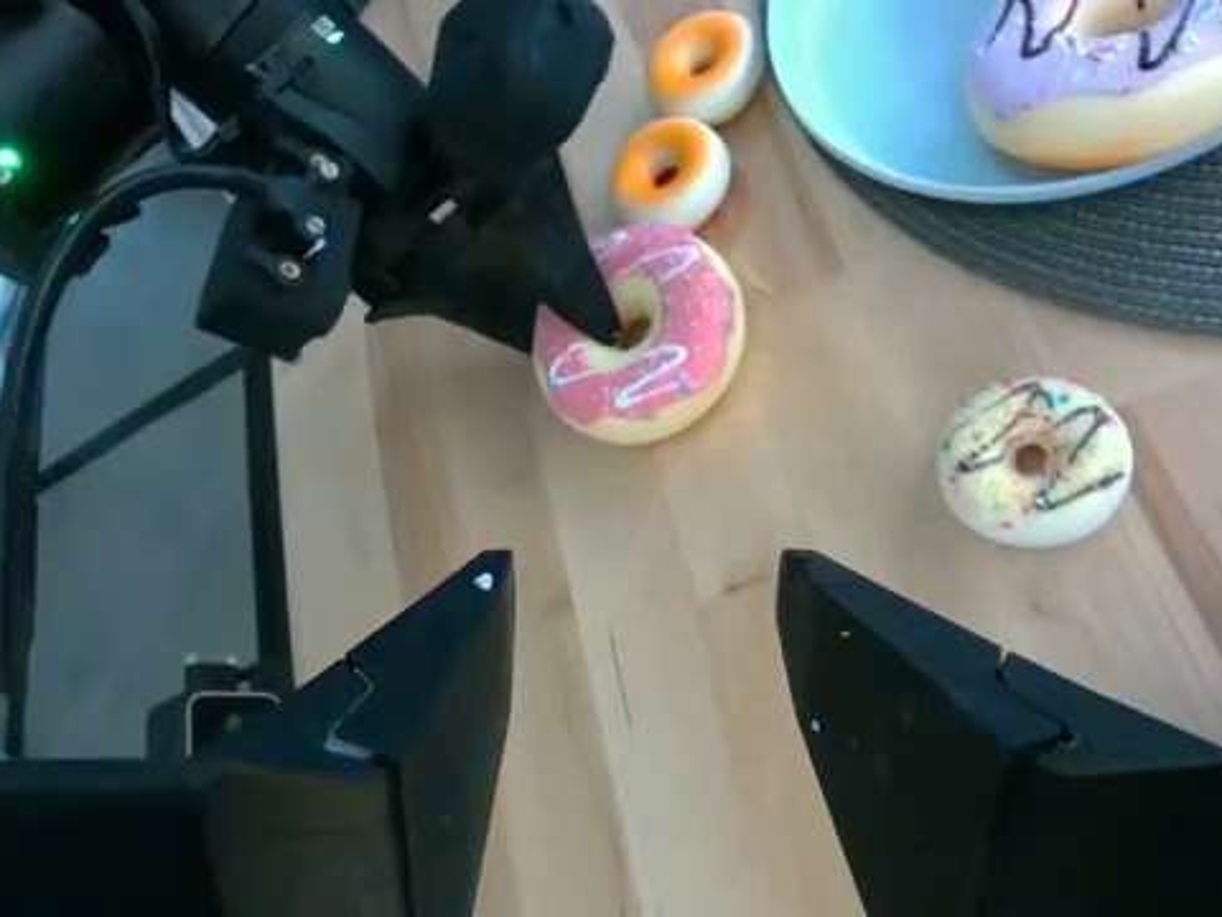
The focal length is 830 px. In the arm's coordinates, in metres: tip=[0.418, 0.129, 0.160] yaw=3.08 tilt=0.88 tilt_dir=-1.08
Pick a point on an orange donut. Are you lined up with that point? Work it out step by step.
Orange donut: at (670, 179)
Where the gripper would land if it went straight down: (923, 687)
Gap right in the picture ≈ -0.064 m
Gap up in the picture ≈ 0.192 m
Picture right, in the arm's axes = (cos(yaw), sin(yaw)) = (cos(3.08), sin(3.08)) = (-0.998, 0.062)
Picture up, in the arm's axes = (-sin(yaw), cos(yaw)) = (-0.062, -0.998)
Move = gap right × picture right + gap up × picture up = -0.064 × (-0.998, 0.062) + 0.192 × (-0.062, -0.998) = (0.052, -0.196) m
Target = tip + move = (0.418, 0.129) + (0.052, -0.196) = (0.470, -0.067) m
Length of the move = √(0.052² + (-0.196)²) = 0.203 m
Lined up (within 0.02 m)? 0.203 ≥ 0.02, so no
